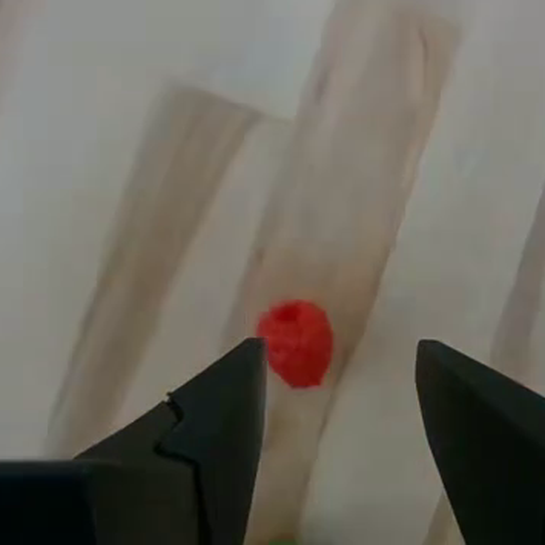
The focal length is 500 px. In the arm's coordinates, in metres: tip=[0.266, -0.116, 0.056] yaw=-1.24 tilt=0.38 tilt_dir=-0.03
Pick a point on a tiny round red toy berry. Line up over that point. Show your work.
Tiny round red toy berry: pixel (297, 343)
Where the gripper would land: (307, 333)
Offset right in the image ≈ -0.003 m
Offset up in the image ≈ -0.002 m
Image right, in the arm's axes = (cos(yaw), sin(yaw)) = (cos(-1.24), sin(-1.24)) = (0.325, -0.946)
Image up, in the arm's axes = (-sin(yaw), cos(yaw)) = (0.946, 0.325)
Move = offset right × image right + offset up × image up = -0.003 × (0.325, -0.946) + (-0.002) × (0.946, 0.325) = (-0.003, 0.002) m
New position = tip + move = (0.266, -0.116) + (-0.003, 0.002) = (0.263, -0.114) m
Distance to move = √((-0.003)² + 0.002²) = 0.004 m
Already lined up (within 0.02 m)? 0.004 < 0.02, so yes
